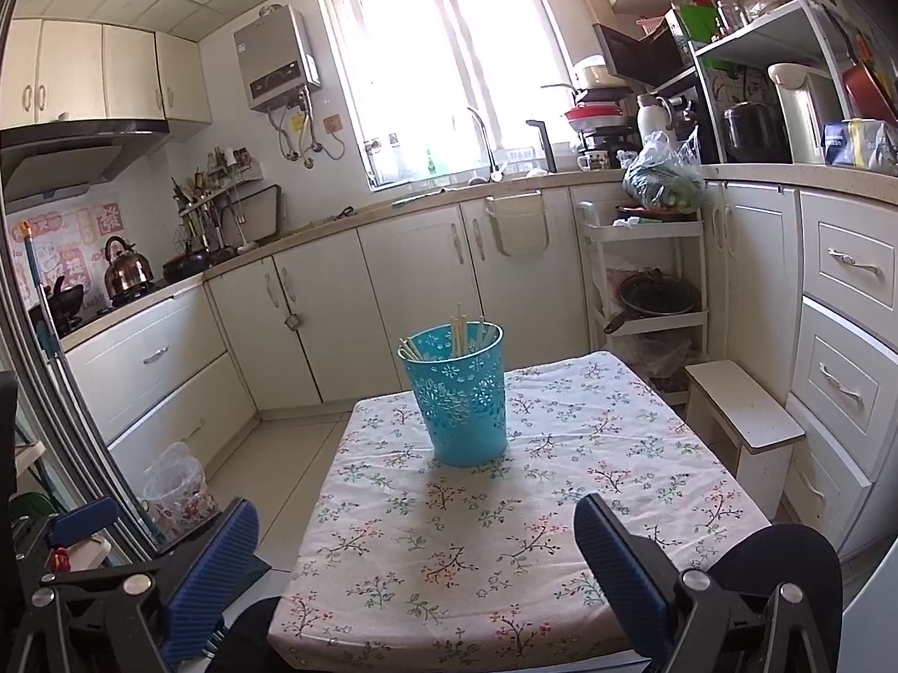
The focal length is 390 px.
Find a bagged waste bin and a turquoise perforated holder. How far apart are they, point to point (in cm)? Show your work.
Bagged waste bin: pixel (177, 488), depth ≈ 92.9 cm
Turquoise perforated holder: pixel (459, 397), depth ≈ 42.0 cm
Gap in the image plane ≈ 77.2 cm
Depth gap = 92.9 - 42.0 = 50.9 cm
Total distance = sqrt(gap in the image plane^2 + depth gap^2) = sqrt(77.2^2 + 50.9^2) = 92.5 cm
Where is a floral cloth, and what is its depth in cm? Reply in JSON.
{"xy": [533, 497], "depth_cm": 39.2}
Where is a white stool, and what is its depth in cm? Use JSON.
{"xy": [747, 425], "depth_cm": 56.5}
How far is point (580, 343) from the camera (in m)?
1.365
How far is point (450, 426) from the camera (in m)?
0.440
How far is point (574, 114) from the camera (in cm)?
106.0
